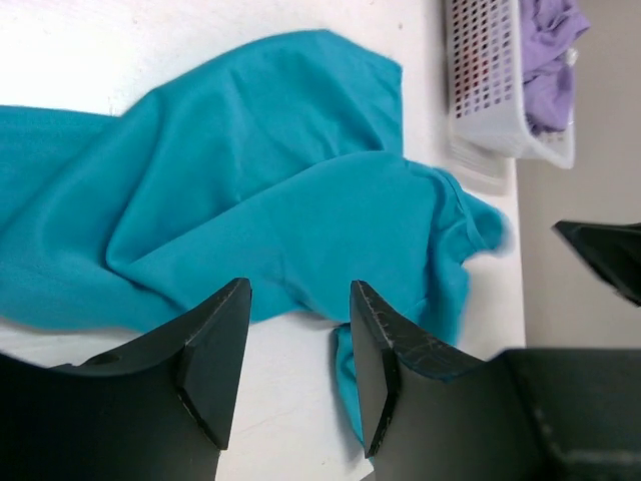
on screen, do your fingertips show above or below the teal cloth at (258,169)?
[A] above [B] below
[B] below
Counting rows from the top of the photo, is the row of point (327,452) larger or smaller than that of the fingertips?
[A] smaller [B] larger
[B] larger
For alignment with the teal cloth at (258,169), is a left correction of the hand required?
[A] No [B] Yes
[B] Yes
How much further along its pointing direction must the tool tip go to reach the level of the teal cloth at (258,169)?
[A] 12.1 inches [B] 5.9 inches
[B] 5.9 inches
